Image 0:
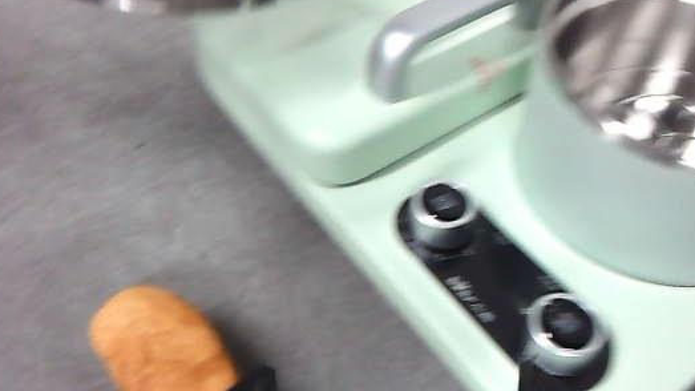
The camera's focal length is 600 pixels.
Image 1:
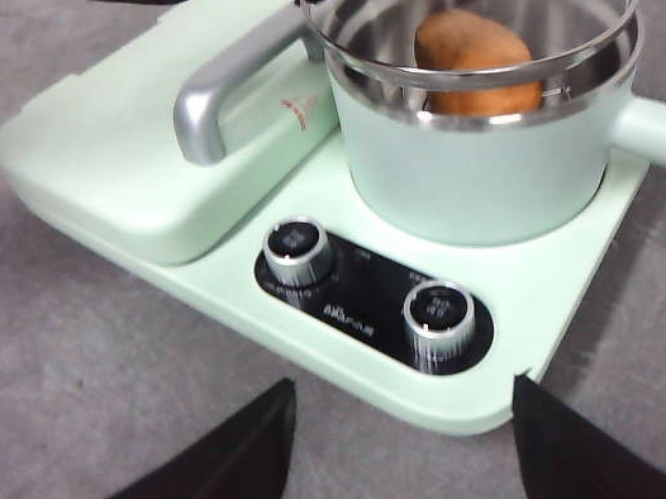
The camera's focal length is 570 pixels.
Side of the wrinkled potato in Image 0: left.
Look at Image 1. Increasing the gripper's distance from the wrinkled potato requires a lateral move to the left.
